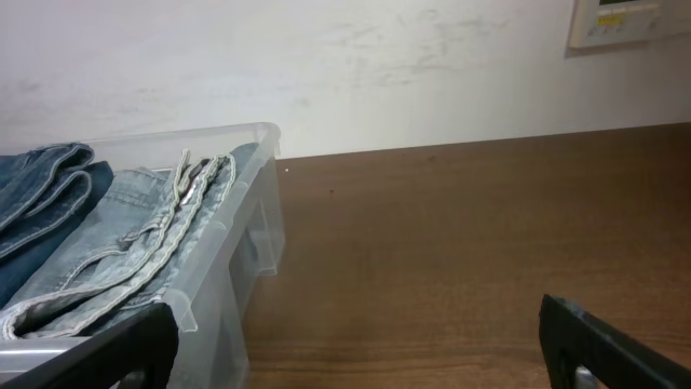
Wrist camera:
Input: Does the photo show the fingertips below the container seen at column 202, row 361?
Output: No
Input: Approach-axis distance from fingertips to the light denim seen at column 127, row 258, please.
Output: About 123 mm
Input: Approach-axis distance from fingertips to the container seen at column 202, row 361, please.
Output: About 70 mm
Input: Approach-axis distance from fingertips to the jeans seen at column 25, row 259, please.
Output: About 153 mm
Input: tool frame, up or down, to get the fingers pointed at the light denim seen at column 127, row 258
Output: Down
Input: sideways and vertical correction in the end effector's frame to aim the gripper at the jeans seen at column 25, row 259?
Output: 250 mm left, 90 mm down
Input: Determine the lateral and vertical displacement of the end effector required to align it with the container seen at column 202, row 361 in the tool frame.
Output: 81 mm left, 101 mm down
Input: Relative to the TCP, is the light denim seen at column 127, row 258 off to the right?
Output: No
